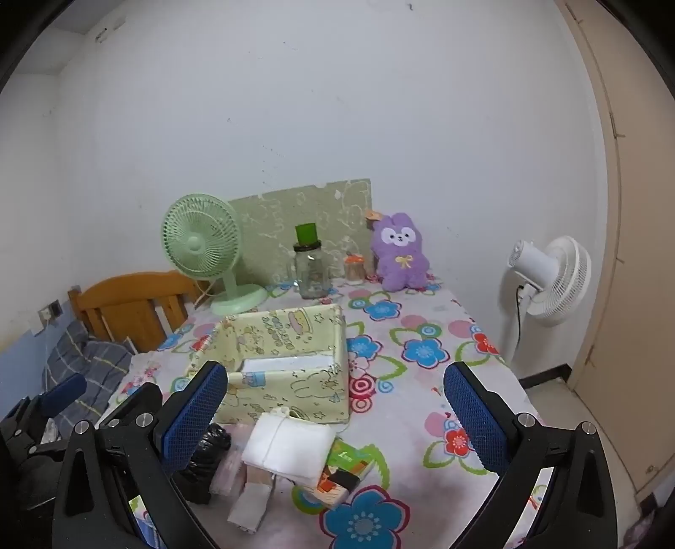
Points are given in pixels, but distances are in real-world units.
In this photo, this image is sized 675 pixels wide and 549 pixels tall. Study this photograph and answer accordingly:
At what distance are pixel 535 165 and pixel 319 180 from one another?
74.6cm

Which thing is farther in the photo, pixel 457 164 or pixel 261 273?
pixel 261 273

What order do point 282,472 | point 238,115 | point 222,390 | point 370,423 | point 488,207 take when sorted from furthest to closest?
point 488,207
point 238,115
point 370,423
point 282,472
point 222,390

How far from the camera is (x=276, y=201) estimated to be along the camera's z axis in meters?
0.711

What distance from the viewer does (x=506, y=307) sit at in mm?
817

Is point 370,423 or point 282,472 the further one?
point 370,423

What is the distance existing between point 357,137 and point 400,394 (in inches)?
25.33

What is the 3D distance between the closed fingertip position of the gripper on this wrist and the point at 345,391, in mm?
175

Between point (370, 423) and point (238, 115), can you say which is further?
point (238, 115)

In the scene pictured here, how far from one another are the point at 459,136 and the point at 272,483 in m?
0.885

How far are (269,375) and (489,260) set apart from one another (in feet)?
2.576

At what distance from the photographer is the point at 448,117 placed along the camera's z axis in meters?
0.590

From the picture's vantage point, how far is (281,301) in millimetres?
680

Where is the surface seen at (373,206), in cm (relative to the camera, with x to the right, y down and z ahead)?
(11.0, -23.5, 71.0)

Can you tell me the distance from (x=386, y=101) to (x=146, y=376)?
907mm

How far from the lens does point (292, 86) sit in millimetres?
571

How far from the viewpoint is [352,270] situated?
69.5cm

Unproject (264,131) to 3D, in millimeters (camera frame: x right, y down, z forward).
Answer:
(-204, -451, 628)

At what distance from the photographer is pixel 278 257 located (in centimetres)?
77.6

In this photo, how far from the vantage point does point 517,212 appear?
2.249 ft

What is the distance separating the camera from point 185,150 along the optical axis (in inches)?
25.06

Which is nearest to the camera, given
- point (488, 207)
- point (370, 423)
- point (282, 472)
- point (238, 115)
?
point (282, 472)

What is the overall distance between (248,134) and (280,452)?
2.502ft

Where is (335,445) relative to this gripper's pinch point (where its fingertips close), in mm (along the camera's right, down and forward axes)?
(-1, 130, 113)

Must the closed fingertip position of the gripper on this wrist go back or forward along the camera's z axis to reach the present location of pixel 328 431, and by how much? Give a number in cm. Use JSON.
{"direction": "forward", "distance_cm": 11.1}

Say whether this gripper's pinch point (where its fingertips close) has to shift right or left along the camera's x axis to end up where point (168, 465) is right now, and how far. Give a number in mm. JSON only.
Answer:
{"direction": "left", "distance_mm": 51}

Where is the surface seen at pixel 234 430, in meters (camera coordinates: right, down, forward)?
(-0.137, 0.191, 0.297)
